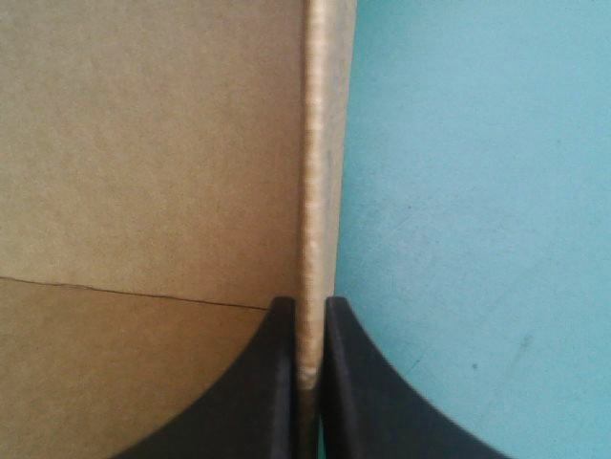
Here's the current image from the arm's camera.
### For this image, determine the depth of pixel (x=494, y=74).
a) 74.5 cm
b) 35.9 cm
b) 35.9 cm

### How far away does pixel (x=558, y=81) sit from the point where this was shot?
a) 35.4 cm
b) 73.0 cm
a) 35.4 cm

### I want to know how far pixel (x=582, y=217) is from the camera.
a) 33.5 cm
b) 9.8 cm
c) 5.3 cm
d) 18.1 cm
a) 33.5 cm

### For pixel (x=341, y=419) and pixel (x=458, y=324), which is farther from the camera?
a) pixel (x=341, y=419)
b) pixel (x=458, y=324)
b) pixel (x=458, y=324)

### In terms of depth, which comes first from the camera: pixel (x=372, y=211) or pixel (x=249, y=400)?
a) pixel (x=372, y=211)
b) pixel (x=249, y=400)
b) pixel (x=249, y=400)

